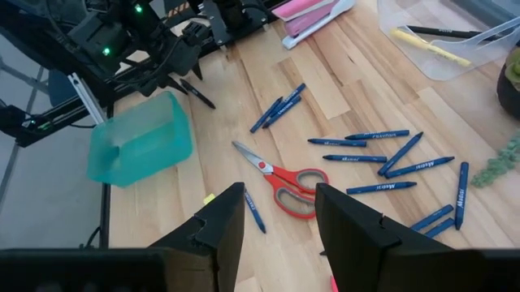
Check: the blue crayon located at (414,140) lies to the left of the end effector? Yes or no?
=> no
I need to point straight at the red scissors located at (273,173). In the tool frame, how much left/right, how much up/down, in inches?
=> 1 inch to the right, 5 inches down
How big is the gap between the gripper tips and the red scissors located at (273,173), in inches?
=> 12 inches
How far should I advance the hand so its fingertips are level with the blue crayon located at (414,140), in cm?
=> 25 centimeters
